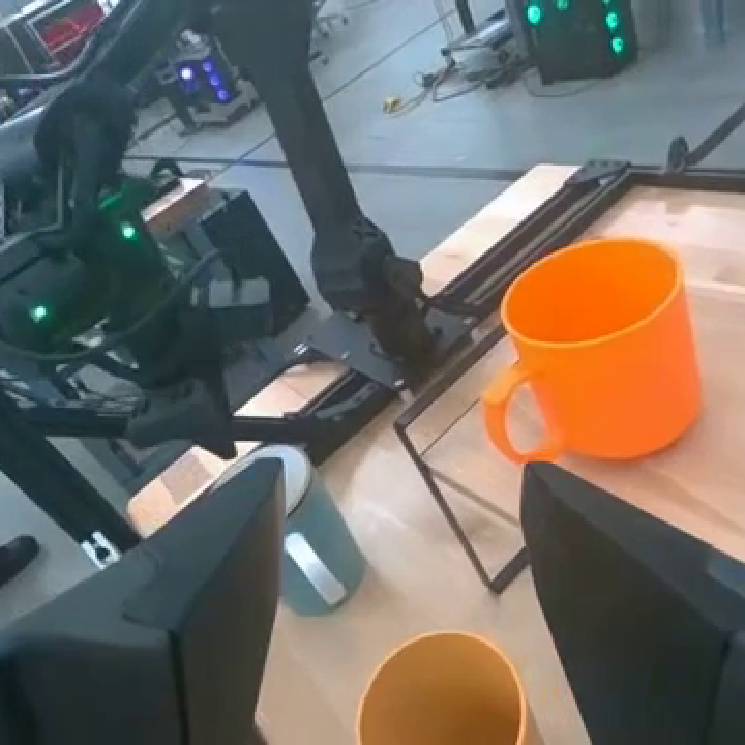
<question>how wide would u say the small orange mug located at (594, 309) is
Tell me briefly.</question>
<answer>To fit around the small orange mug located at (594, 309), the fingers should spread 3.2 inches.</answer>
